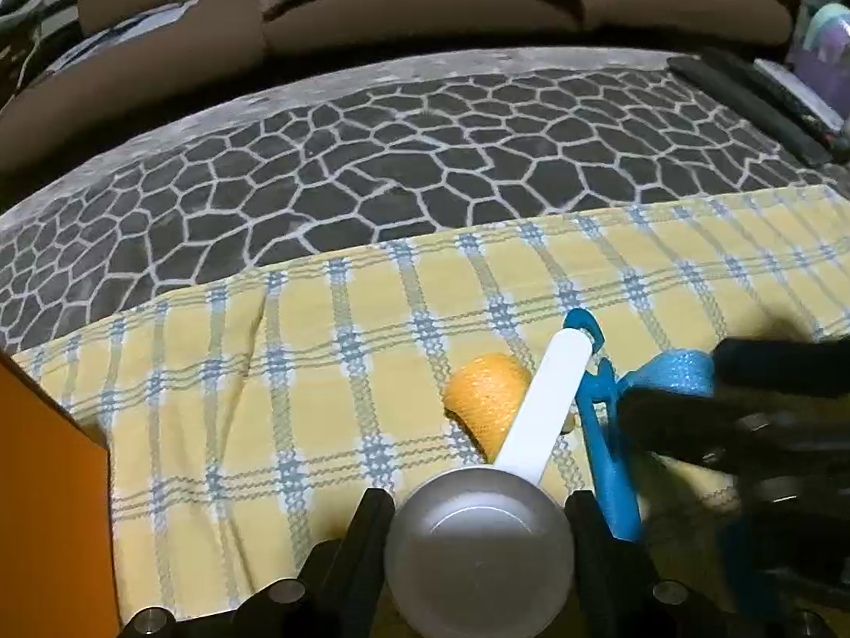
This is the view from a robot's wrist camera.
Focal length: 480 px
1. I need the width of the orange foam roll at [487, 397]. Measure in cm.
I'd put it at 2.3 cm.
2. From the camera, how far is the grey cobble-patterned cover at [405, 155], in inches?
Roughly 9.2 in from the viewpoint.
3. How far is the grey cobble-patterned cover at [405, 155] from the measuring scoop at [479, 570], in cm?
Looks like 21.4 cm.
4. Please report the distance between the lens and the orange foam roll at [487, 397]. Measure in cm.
The depth is 13.7 cm.
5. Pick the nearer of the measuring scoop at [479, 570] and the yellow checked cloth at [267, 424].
That's the measuring scoop.
